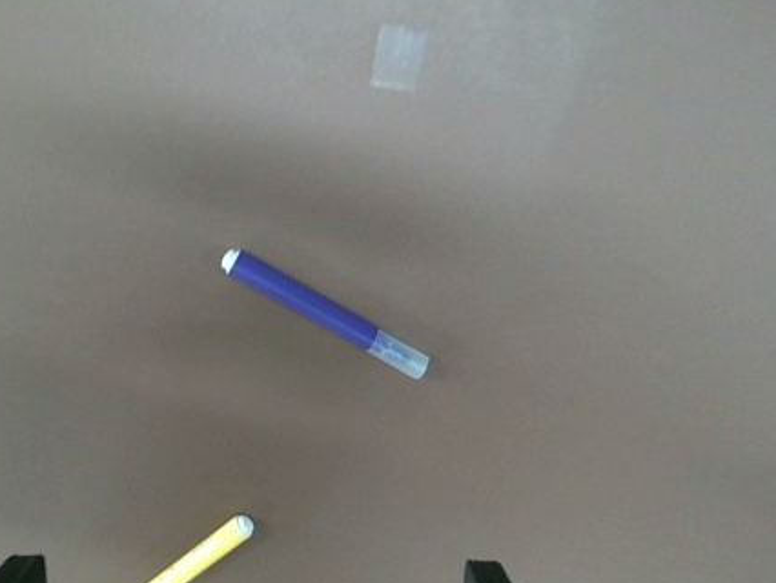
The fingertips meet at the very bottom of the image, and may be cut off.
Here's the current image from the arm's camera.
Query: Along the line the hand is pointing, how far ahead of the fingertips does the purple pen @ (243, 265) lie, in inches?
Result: approx. 9.5 inches
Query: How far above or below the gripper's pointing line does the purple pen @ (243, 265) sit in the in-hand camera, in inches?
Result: 2.6 inches up
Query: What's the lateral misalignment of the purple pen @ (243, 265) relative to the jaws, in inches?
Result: 0.9 inches to the left
